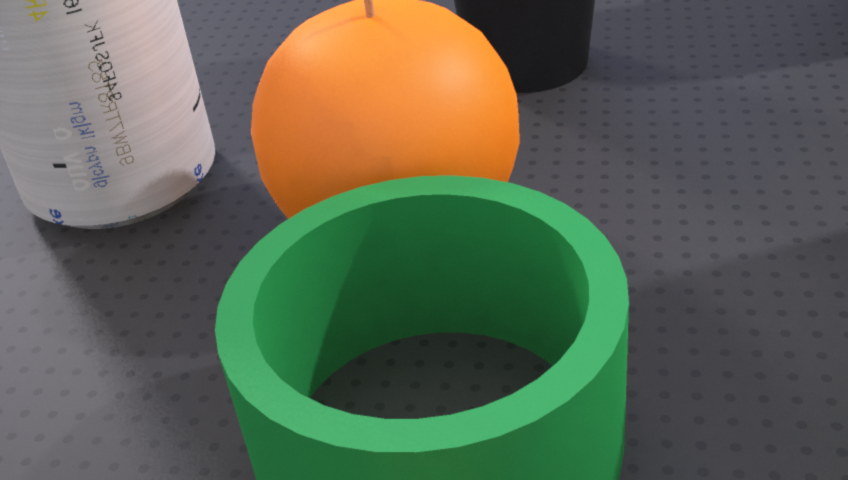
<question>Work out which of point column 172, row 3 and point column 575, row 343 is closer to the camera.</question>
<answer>point column 575, row 343</answer>
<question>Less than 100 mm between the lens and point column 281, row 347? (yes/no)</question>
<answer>no</answer>
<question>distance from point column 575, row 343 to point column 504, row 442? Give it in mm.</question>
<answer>29</answer>
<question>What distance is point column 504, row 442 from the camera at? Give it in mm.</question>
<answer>202</answer>
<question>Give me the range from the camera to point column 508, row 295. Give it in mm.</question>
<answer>279</answer>
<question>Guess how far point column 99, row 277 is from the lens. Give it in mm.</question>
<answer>331</answer>
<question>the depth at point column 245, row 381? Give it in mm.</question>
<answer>219</answer>
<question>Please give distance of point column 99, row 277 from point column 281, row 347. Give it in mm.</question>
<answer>99</answer>
